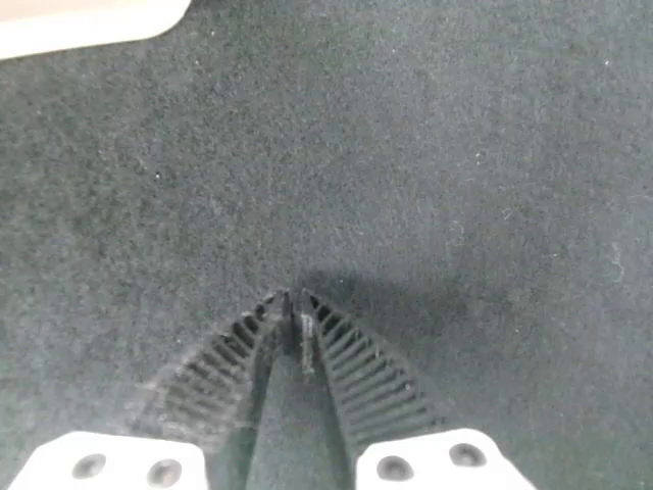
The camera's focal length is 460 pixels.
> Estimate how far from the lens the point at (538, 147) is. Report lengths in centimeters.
Around 14.1 centimeters.
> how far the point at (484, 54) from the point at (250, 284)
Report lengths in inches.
~3.8 inches
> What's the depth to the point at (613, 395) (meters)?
It's about 0.138 meters away.
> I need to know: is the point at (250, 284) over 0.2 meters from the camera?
No
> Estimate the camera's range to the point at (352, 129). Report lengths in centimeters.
About 13.6 centimeters.
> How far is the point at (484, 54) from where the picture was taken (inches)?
It's 5.5 inches away.
